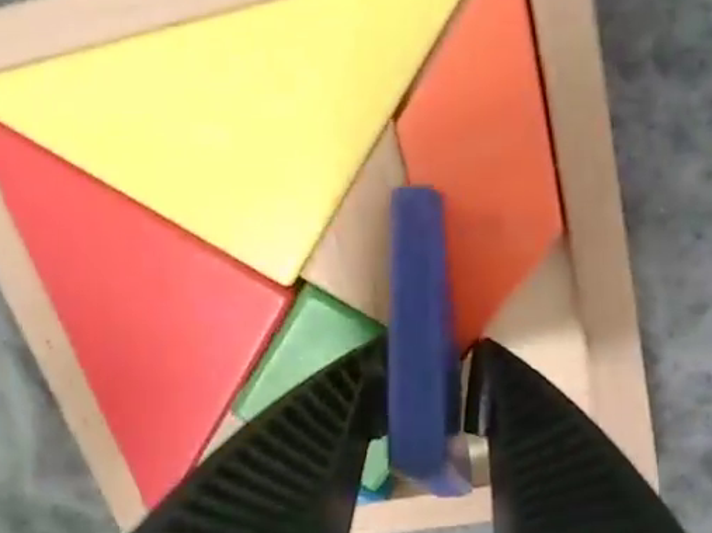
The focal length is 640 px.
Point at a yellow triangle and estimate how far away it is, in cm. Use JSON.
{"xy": [239, 115], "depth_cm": 11.4}
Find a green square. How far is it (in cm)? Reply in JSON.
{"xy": [305, 348], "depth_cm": 12.6}
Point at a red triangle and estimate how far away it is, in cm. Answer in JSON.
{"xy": [113, 328], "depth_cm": 13.2}
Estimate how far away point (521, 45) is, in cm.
10.4
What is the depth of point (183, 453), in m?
0.140
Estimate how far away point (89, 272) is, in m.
0.127
